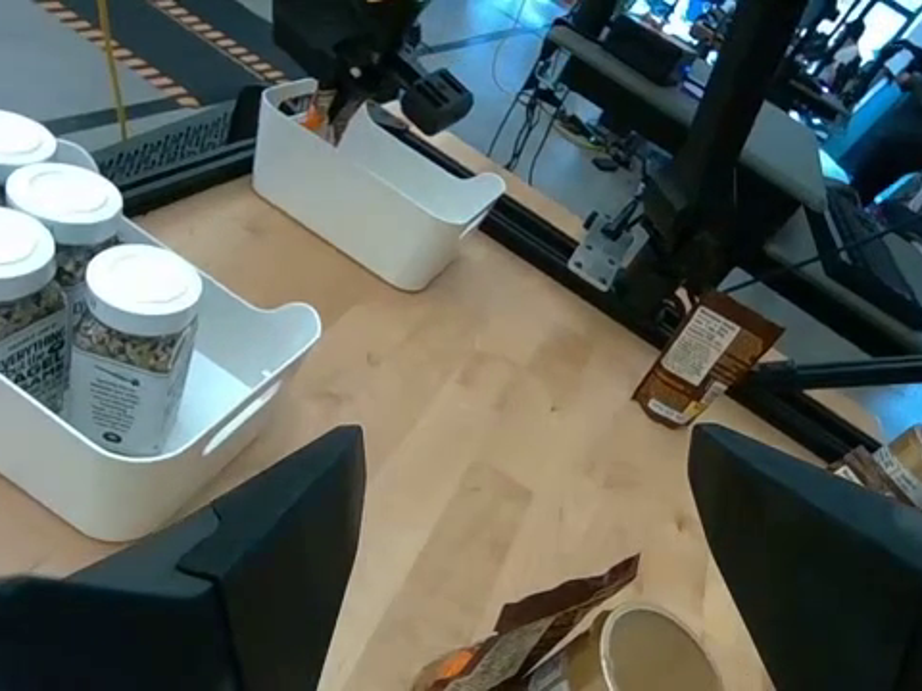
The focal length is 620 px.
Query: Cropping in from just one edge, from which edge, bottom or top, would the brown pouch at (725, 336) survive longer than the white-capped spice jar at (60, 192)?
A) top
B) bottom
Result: A)
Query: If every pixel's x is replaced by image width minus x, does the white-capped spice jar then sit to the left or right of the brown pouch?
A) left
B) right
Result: B)
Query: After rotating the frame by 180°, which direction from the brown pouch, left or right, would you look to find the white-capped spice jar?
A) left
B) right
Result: B)
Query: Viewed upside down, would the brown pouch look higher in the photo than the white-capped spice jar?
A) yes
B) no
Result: A)
